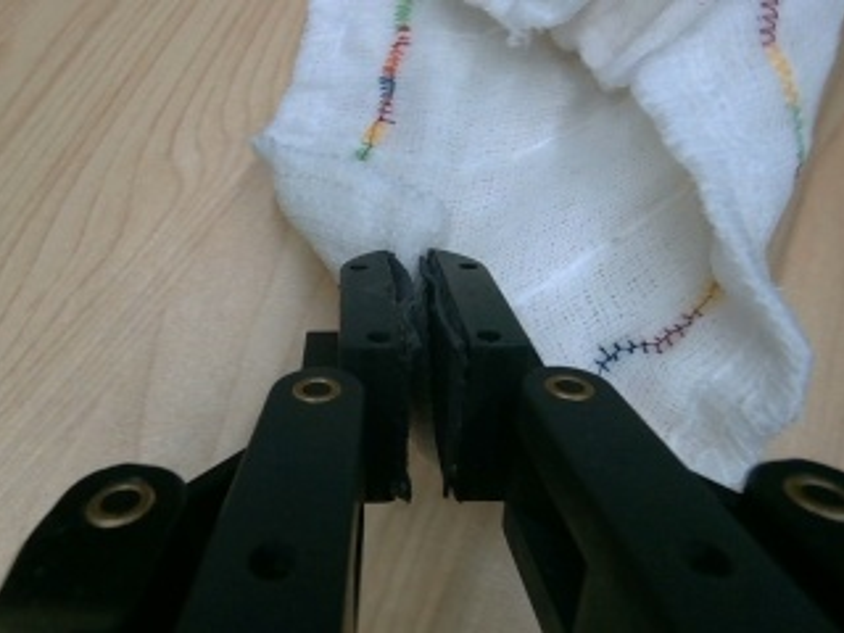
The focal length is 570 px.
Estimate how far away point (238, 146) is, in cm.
15.7
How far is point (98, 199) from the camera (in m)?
0.152
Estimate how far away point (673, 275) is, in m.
0.110
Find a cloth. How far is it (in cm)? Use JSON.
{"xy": [560, 138], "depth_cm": 13.9}
